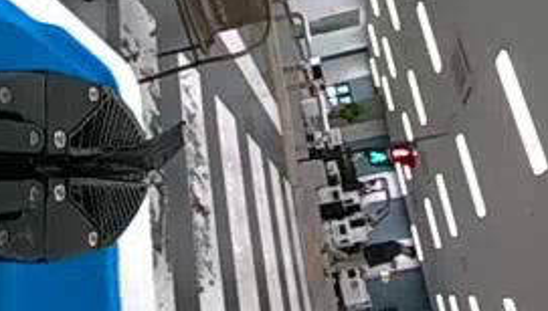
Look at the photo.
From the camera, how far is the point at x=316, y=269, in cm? around 656.2 cm
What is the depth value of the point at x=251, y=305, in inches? around 133.4 in
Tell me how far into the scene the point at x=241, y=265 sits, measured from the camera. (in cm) around 336.5 cm
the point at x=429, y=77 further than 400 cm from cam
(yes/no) yes
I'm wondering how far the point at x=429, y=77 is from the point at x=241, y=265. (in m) around 5.451 m
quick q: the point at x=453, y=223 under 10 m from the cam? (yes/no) yes
